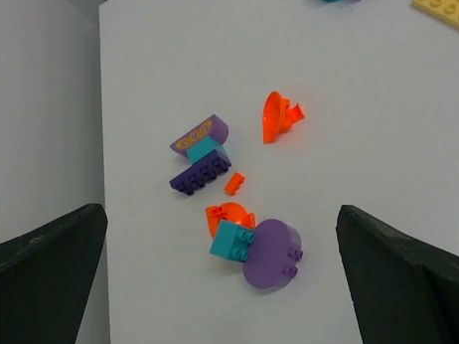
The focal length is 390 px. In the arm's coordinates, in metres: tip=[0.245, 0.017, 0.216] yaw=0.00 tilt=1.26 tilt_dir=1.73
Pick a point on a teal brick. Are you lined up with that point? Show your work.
Teal brick: at (232, 240)
Going straight down, the gripper lands at: (344, 267)
Error right in the image ≈ -0.080 m
Error up in the image ≈ 0.021 m
Image right, in the arm's axes = (cos(yaw), sin(yaw)) = (cos(0.00), sin(0.00)) = (1.000, 0.000)
Image up, in the arm's axes = (-sin(yaw), cos(yaw)) = (0.000, 1.000)
Move = error right * image right + error up * image up = -0.080 * (1.000, 0.000) + 0.021 * (0.000, 1.000) = (-0.080, 0.021) m
Target = tip + move = (0.245, 0.017) + (-0.080, 0.021) = (0.165, 0.038) m
Distance to move = sqrt((-0.080)^2 + 0.021^2) = 0.083 m
Lined up (within 0.02 m)? 0.083 >= 0.02, so no
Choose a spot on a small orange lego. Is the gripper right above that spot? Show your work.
Small orange lego: at (278, 117)
Going straight down, the gripper lands at: (344, 267)
Error right in the image ≈ -0.050 m
Error up in the image ≈ 0.154 m
Image right, in the arm's axes = (cos(yaw), sin(yaw)) = (cos(0.00), sin(0.00)) = (1.000, 0.000)
Image up, in the arm's axes = (-sin(yaw), cos(yaw)) = (0.000, 1.000)
Move = error right * image right + error up * image up = -0.050 * (1.000, 0.000) + 0.154 * (0.000, 1.000) = (-0.050, 0.154) m
Target = tip + move = (0.245, 0.017) + (-0.050, 0.154) = (0.195, 0.171) m
Distance to move = sqrt((-0.050)^2 + 0.154^2) = 0.162 m
Lined up (within 0.02 m)? 0.162 >= 0.02, so no
